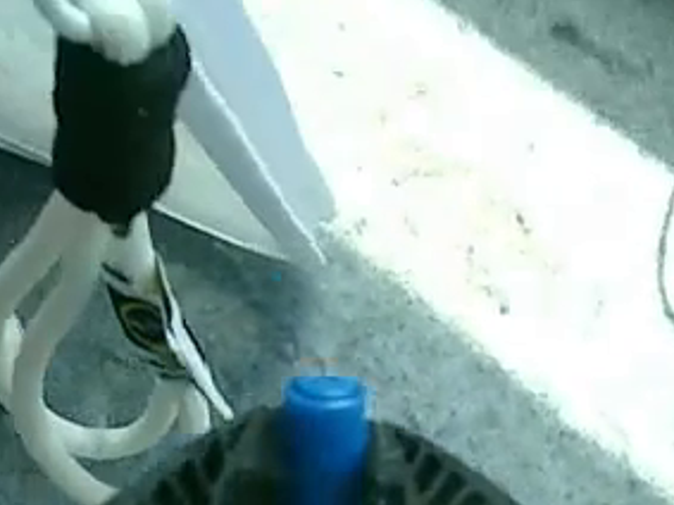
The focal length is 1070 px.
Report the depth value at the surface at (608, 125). 35.7 centimeters
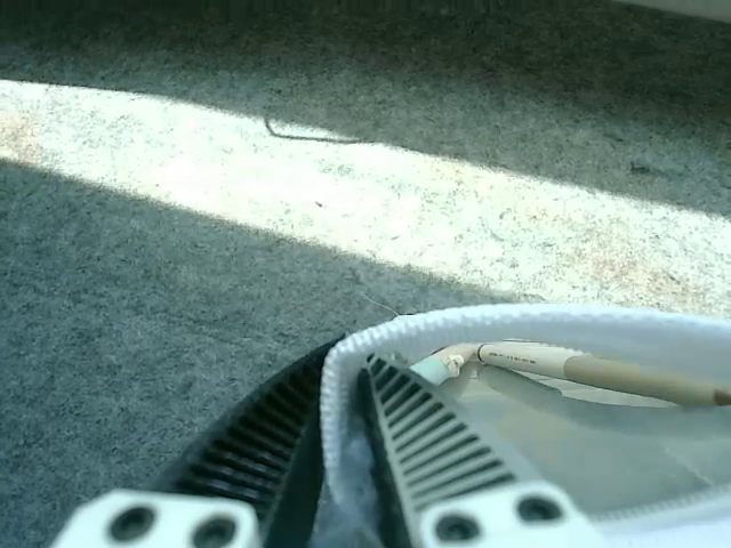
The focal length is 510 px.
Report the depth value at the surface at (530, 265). 30.9 centimeters
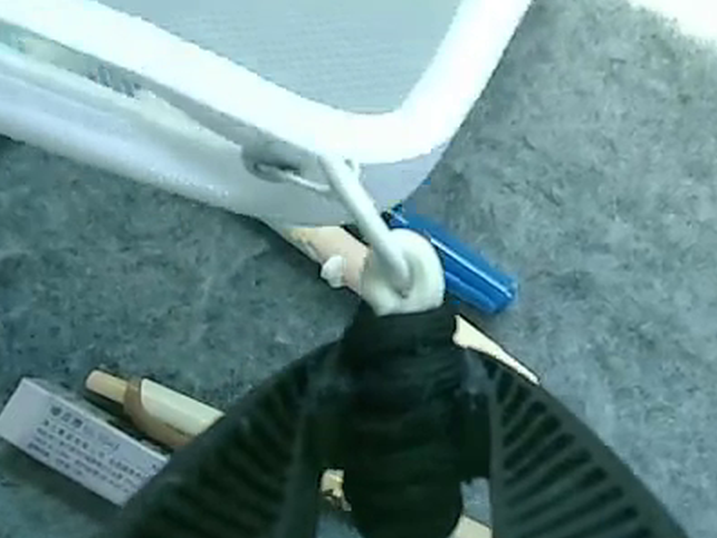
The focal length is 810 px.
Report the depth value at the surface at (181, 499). 9.5 centimeters
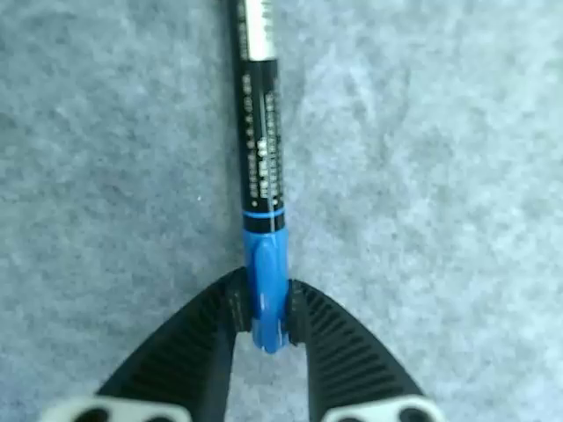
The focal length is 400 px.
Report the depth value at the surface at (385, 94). 10.2 centimeters
